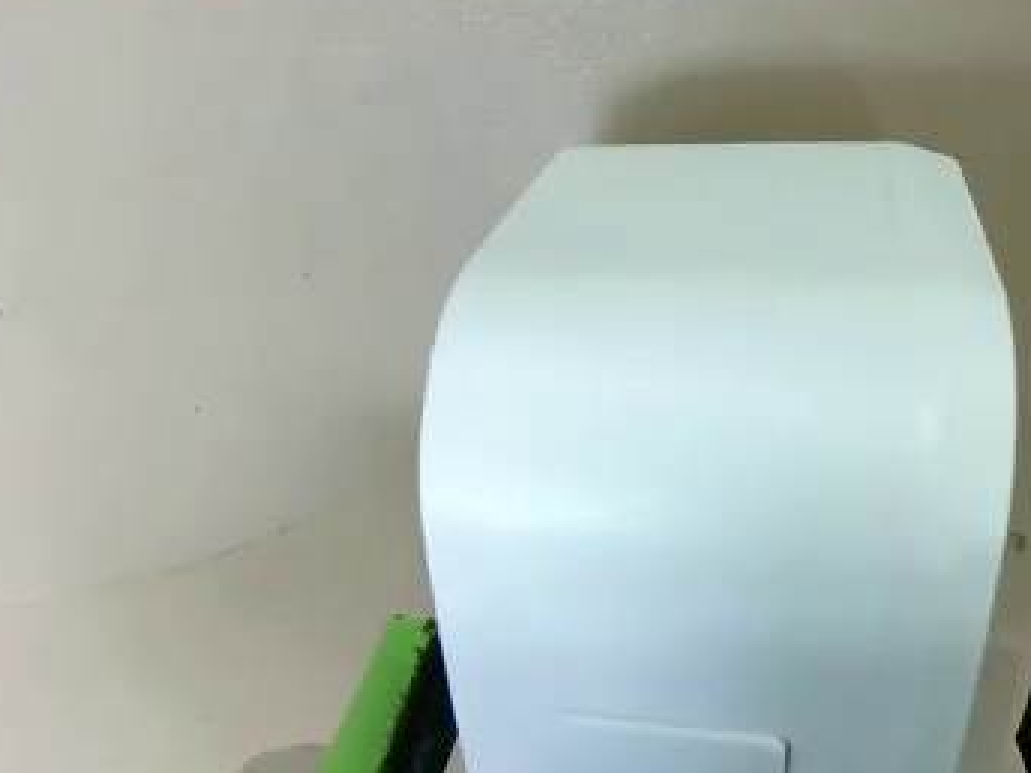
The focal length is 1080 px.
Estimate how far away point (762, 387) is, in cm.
8.8
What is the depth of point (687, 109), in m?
0.141
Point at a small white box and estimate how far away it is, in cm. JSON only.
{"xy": [720, 480], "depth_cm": 8.8}
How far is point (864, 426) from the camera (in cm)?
8.6
